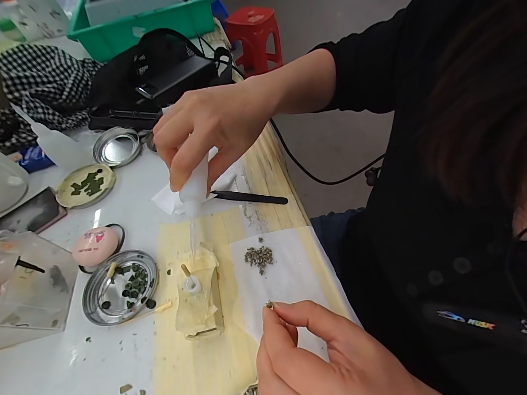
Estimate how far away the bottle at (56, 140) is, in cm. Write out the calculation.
Edge pixels: (10, 103), (91, 164)
Actual span ≈ 15.3 cm
Span in the image = √((91 − 10)² + (164 − 103)²) = 101 px
Focal length ≈ 220 px
Depth = focal length × actual span ÷ span in the image = 220 × 15.3 ÷ 101 = 33.3 cm
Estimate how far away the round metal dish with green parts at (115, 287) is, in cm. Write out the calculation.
Edge pixels: (120, 251), (120, 323)
Actual span ≈ 8.2 cm
Span in the image = 323 − 251 = 72 px
Depth = focal length × actual span ÷ span in the image = 220 × 8.2 ÷ 72 = 25.1 cm
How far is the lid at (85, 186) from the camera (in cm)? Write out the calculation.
Edge pixels: (57, 201), (114, 172)
Actual span ≈ 9.8 cm
Span in the image = √((114 − 57)² + (201 − 172)²) = 64 px
Depth = focal length × actual span ÷ span in the image = 220 × 9.8 ÷ 64 = 33.7 cm
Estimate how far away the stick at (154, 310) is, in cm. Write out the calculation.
Edge pixels: (120, 324), (172, 304)
Actual span ≈ 6.0 cm
Span in the image = √((172 − 120)² + (324 − 304)²) = 56 px
Depth = focal length × actual span ÷ span in the image = 220 × 6.0 ÷ 56 = 23.6 cm
